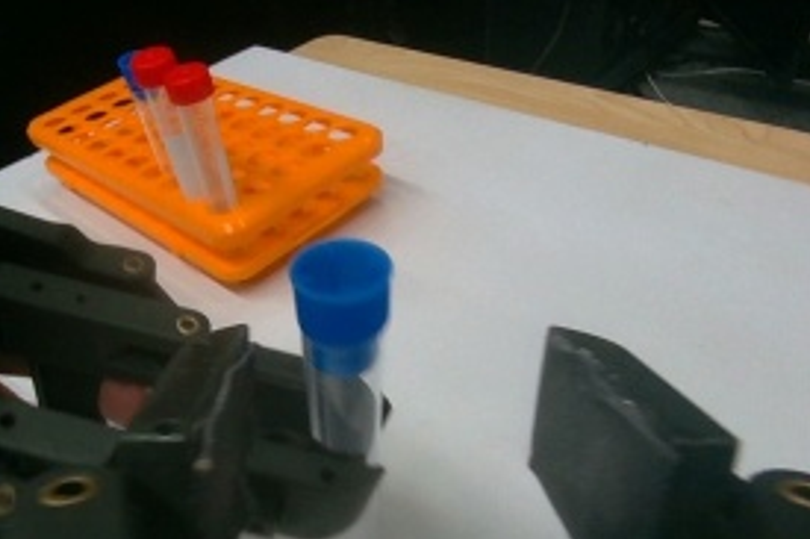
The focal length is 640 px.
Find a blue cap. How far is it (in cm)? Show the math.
Pixel: (343, 266)
Edges: (340, 240), (340, 346)
Apparent size = 346 - 240 = 106 px
True size: about 1.8 cm
Depth = focal length * true size / apparent size = 640 * 1.8 / 106 = 10.9 cm
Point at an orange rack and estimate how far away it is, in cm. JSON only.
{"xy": [298, 148], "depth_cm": 36.8}
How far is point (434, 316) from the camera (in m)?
0.319
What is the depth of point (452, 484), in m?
0.250
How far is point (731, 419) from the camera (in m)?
0.251
